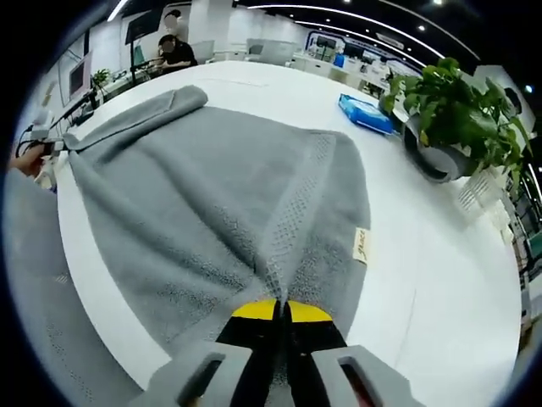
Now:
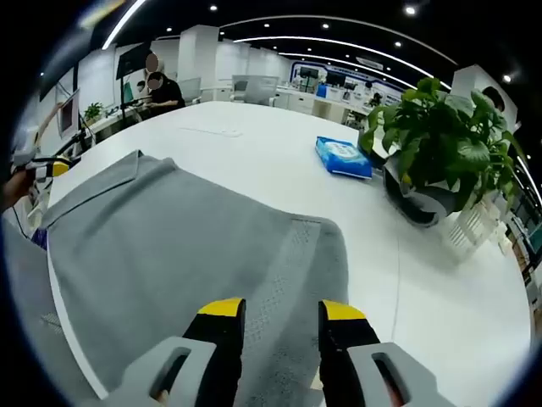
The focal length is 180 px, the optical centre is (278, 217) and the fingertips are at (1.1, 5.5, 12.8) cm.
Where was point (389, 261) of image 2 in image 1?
[405, 196]
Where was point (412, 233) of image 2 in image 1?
[426, 186]
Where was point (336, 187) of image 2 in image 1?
[361, 135]
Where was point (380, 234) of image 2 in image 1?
[398, 177]
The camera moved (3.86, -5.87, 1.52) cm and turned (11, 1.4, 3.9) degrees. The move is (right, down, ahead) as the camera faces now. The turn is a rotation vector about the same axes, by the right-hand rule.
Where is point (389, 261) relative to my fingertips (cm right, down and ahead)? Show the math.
Same point in image 1: (405, 196)
Lens distortion: too large to triangulate
Estimated depth ≈ 20.8 cm
Right of the camera ≈ 15.1 cm
Down from the camera ≈ 6.0 cm
Offset = (right, down, depth) - fingertips = (15.1, 6.0, 20.8) - (1.1, 5.5, 12.8) = (14.0, 0.5, 8.0) cm
Is that point where the fingertips would close? no
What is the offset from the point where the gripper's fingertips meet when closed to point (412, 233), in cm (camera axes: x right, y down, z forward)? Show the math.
Same point in image 1: (426, 186)
Lens distortion: too large to triangulate
Estimated depth ≈ 25.8 cm
Right of the camera ≈ 24.0 cm
Down from the camera ≈ 2.9 cm
Offset = (right, down, depth) - fingertips = (24.0, 2.9, 25.8) - (1.1, 5.5, 12.8) = (22.9, -2.6, 13.0) cm
Is that point where the fingertips would close? no
